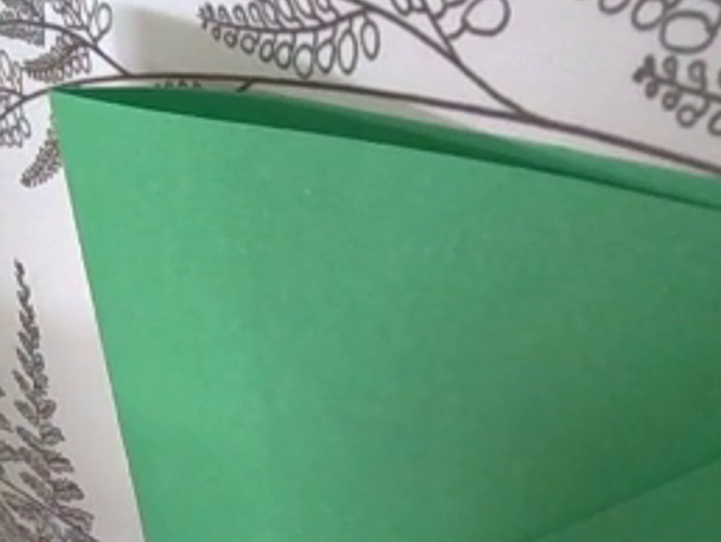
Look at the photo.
The depth at the surface at (384, 537) is 8.4 cm.
Comparing the surface at (448, 305) and the surface at (169, 238), the smaller distance from the camera belongs to the surface at (448, 305).
Between the surface at (697, 384) and the surface at (250, 283), the one more in the foreground is the surface at (697, 384).
Measured in 3D, the distance from the surface at (169, 238) to the surface at (448, 305) is 3.1 cm.
The Euclidean distance from the surface at (683, 521) to the surface at (697, 384) measures 0.9 cm.
The distance between the camera and the surface at (691, 518) comes out to 6.2 cm.
